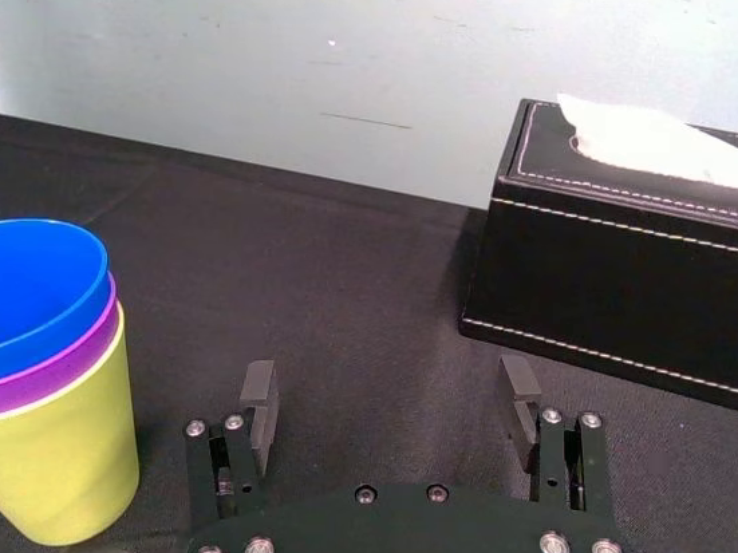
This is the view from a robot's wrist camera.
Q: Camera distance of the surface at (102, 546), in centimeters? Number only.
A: 18.6
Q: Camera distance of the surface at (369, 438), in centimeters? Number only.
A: 23.3
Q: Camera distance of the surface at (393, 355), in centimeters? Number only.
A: 27.6
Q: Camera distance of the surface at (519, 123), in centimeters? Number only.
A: 29.0
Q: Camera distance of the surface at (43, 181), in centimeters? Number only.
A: 39.6
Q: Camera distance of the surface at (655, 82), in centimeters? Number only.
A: 54.7
